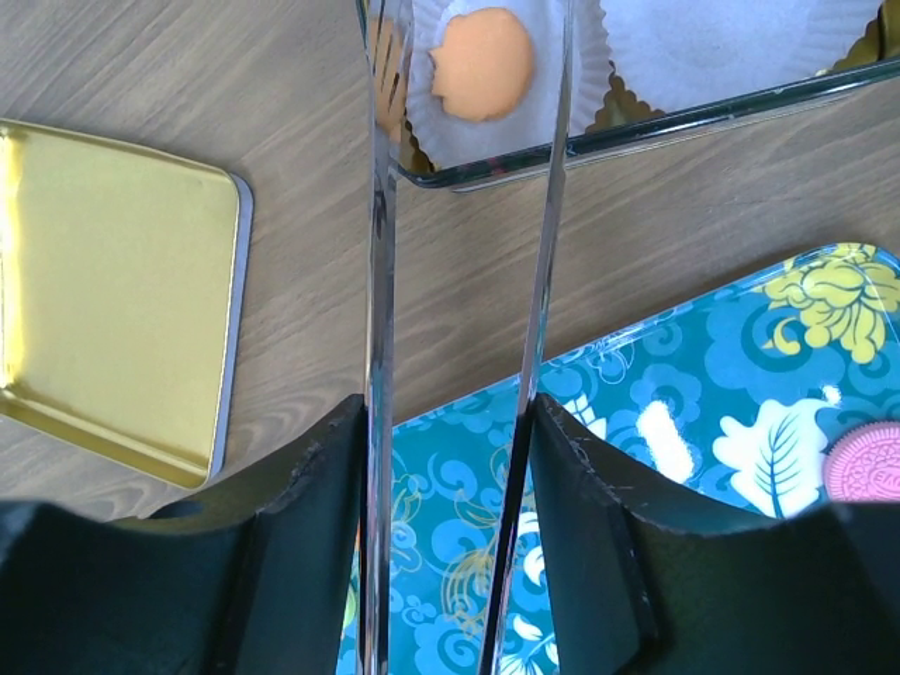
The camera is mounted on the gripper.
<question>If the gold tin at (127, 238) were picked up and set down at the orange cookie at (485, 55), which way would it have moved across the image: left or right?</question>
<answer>right</answer>
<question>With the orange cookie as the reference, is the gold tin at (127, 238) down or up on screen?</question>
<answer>down</answer>
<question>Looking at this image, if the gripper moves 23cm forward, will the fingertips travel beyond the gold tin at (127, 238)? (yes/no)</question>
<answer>yes</answer>
